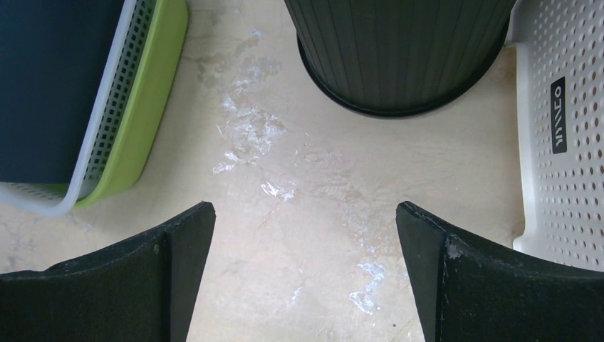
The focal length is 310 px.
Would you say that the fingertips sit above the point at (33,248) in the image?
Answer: yes
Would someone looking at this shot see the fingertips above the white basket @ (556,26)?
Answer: no
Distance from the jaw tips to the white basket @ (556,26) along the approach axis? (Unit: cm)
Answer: roughly 16.4cm
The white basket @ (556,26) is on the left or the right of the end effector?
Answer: right
